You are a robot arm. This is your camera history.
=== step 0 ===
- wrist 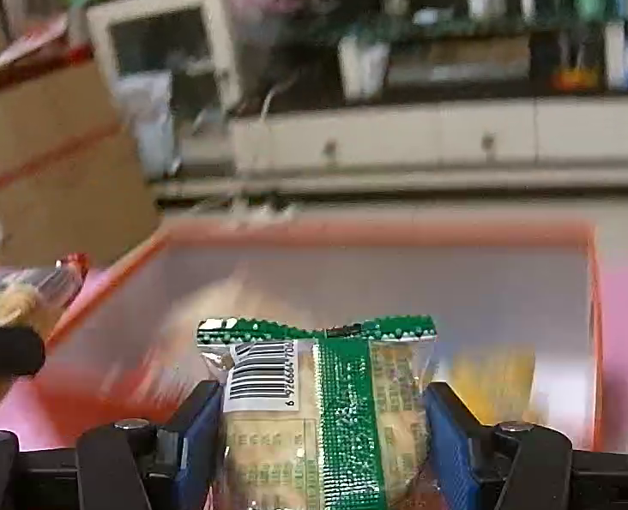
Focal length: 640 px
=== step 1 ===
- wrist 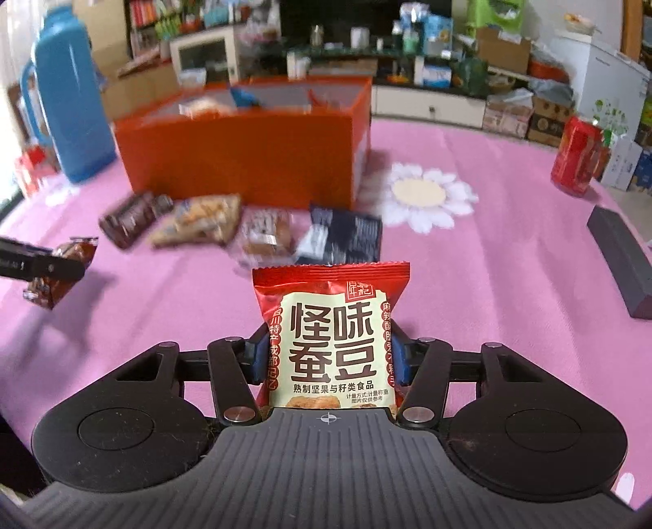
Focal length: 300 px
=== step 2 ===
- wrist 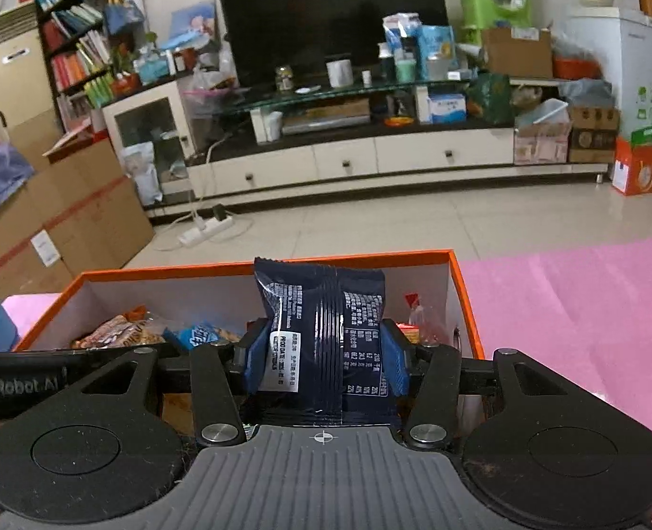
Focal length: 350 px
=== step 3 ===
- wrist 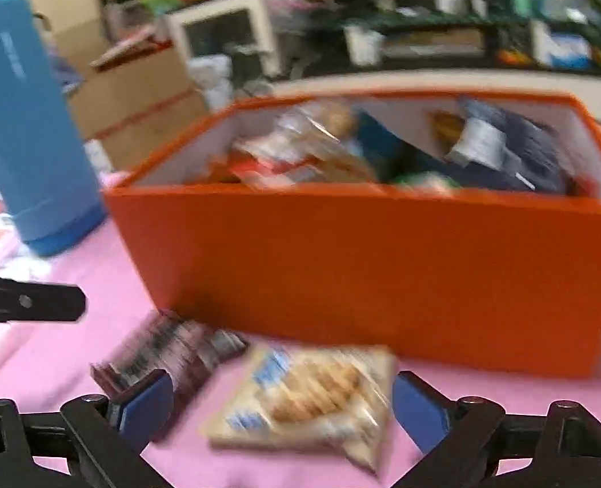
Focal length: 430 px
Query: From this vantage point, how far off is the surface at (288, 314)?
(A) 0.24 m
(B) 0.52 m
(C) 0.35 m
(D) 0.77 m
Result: (A)
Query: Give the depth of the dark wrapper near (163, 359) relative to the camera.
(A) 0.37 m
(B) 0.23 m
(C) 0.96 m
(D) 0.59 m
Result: (B)
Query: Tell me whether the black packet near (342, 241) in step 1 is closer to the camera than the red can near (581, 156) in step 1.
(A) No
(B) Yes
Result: (B)
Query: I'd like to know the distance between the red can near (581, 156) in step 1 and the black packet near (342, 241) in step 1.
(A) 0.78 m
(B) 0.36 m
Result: (B)
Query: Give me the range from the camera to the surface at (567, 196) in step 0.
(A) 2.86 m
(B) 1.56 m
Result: (B)
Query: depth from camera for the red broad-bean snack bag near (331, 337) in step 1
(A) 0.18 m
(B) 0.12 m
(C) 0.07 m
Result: (B)
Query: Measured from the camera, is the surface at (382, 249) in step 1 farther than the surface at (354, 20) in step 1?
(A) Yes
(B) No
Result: (B)
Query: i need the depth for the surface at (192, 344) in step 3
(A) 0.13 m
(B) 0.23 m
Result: (B)
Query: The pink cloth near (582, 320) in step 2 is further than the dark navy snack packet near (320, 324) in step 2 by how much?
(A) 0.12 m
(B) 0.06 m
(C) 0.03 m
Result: (A)
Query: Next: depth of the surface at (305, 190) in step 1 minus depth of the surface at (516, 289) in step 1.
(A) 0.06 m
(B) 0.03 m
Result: (A)
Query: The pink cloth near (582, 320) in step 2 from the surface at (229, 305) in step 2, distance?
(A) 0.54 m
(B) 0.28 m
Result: (B)
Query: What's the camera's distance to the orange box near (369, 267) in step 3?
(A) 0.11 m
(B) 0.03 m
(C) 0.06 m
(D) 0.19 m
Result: (D)
